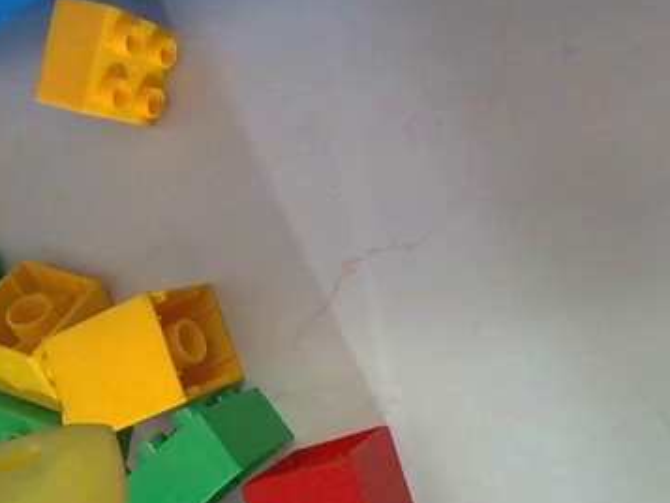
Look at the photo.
From the camera's viewpoint, the closer of the spot at pixel (85, 410) and the spot at pixel (70, 158) is the spot at pixel (85, 410).
The spot at pixel (522, 74) lies at roughly 19.7 cm from the camera.
The spot at pixel (567, 366) lies at roughly 19.5 cm from the camera.
The straight-line distance between the spot at pixel (70, 158) and the spot at pixel (410, 314) is 12.8 cm.
